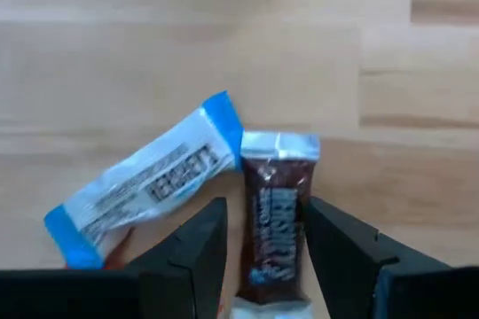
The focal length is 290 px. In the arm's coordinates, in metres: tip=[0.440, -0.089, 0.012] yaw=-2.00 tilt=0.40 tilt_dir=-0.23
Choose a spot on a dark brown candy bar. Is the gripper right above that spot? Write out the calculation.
Dark brown candy bar: at (275, 217)
Where the gripper would land: (270, 208)
Gap right in the picture ≈ 0.002 m
Gap up in the picture ≈ -0.004 m
Picture right, in the arm's axes = (cos(yaw), sin(yaw)) = (cos(-2.00), sin(-2.00)) = (-0.416, -0.909)
Picture up, in the arm's axes = (-sin(yaw), cos(yaw)) = (0.909, -0.416)
Move = gap right × picture right + gap up × picture up = 0.002 × (-0.416, -0.909) + (-0.004) × (0.909, -0.416) = (-0.004, 0.000) m
Goal = tip + move = (0.440, -0.089) + (-0.004, 0.000) = (0.436, -0.089) m
Length of the move = √((-0.004)² + 0.000²) = 0.004 m
Lined up (within 0.02 m)? 0.004 < 0.02, so yes
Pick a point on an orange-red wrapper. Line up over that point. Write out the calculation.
Orange-red wrapper: at (118, 253)
Where the gripper would land: (270, 208)
Gap right in the picture ≈ -0.068 m
Gap up in the picture ≈ -0.024 m
Picture right, in the arm's axes = (cos(yaw), sin(yaw)) = (cos(-2.00), sin(-2.00)) = (-0.416, -0.909)
Picture up, in the arm's axes = (-sin(yaw), cos(yaw)) = (0.909, -0.416)
Move = gap right × picture right + gap up × picture up = -0.068 × (-0.416, -0.909) + (-0.024) × (0.909, -0.416) = (0.006, 0.072) m
Goal = tip + move = (0.440, -0.089) + (0.006, 0.072) = (0.446, -0.017) m
Length of the move = √(0.006² + 0.072²) = 0.072 m
Lined up before the move (within 0.02 m)? 0.072 ≥ 0.02, so no
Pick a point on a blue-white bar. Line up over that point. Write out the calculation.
Blue-white bar: at (153, 181)
Where the gripper would land: (270, 208)
Gap right in the picture ≈ -0.048 m
Gap up in the picture ≈ 0.010 m
Picture right, in the arm's axes = (cos(yaw), sin(yaw)) = (cos(-2.00), sin(-2.00)) = (-0.416, -0.909)
Picture up, in the arm's axes = (-sin(yaw), cos(yaw)) = (0.909, -0.416)
Move = gap right × picture right + gap up × picture up = -0.048 × (-0.416, -0.909) + 0.010 × (0.909, -0.416) = (0.029, 0.039) m
Goal = tip + move = (0.440, -0.089) + (0.029, 0.039) = (0.469, -0.050) m
Length of the move = √(0.029² + 0.039²) = 0.049 m
Lined up before the move (within 0.02 m)? 0.049 ≥ 0.02, so no
